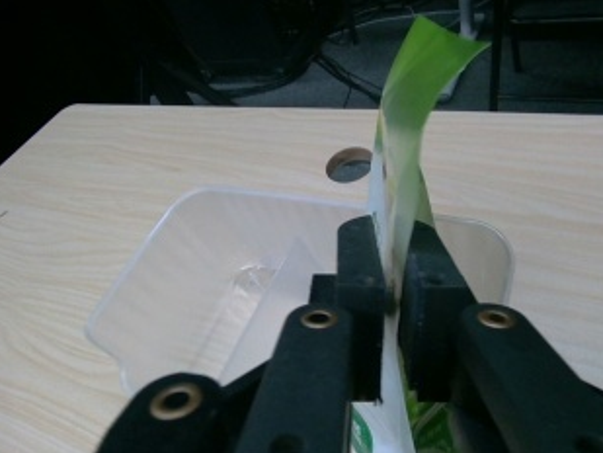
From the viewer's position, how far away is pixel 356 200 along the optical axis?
0.39 m

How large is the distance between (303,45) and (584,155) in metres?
1.64

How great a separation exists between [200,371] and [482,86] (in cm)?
145.9

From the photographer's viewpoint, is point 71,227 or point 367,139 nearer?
point 367,139

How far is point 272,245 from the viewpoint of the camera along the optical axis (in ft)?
1.10

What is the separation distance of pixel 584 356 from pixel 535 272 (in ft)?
0.21

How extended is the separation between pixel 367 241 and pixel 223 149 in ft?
1.44

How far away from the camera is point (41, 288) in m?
0.46

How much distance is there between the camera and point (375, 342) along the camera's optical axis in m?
0.08

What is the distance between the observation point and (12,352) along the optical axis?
1.365 ft

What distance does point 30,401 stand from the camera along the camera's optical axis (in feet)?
1.22

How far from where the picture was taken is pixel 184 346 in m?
0.34

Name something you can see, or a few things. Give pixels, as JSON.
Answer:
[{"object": "pouch", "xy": [410, 110]}]

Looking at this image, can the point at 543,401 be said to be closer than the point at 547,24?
Yes

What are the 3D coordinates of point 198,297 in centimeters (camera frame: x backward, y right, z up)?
(-34.6, -8.1, -5.7)

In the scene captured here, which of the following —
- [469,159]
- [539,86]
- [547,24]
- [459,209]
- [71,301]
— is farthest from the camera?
[539,86]

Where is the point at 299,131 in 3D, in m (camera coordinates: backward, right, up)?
(-0.485, -0.001, 0.108)

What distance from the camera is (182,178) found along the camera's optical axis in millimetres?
500
